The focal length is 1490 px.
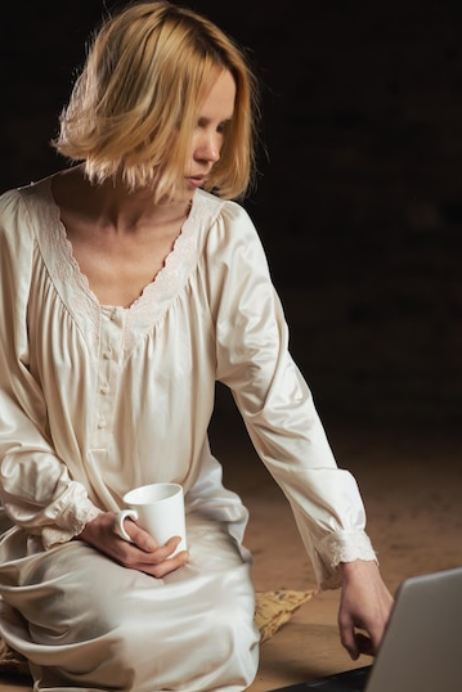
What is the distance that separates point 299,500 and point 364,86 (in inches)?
184

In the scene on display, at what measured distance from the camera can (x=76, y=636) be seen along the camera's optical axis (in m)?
2.78

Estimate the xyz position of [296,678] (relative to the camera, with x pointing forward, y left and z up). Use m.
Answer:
(2.87, -0.13, -0.64)

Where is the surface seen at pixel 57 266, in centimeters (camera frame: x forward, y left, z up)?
(294, 34, 16)

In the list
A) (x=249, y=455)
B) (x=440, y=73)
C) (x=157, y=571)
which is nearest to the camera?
(x=157, y=571)

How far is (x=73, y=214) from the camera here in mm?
3014

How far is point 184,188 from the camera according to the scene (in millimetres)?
2867

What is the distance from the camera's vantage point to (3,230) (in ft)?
9.73

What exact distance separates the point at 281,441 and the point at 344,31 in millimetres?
4720

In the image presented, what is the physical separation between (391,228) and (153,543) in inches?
177

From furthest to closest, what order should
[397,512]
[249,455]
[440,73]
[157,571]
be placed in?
[440,73]
[249,455]
[397,512]
[157,571]

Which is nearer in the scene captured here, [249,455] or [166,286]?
[166,286]

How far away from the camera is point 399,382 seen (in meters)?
6.64

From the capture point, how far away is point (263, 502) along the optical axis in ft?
15.4

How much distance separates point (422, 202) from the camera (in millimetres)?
7060

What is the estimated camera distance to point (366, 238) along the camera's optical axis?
281 inches

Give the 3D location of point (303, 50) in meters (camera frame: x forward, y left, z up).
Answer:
(7.29, -0.35, 1.45)

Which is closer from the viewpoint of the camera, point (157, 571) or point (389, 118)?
point (157, 571)

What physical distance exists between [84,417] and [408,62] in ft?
15.2

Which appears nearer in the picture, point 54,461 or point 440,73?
point 54,461

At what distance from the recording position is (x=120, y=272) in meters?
2.97

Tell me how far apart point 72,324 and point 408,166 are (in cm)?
443

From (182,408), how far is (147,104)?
0.61 m
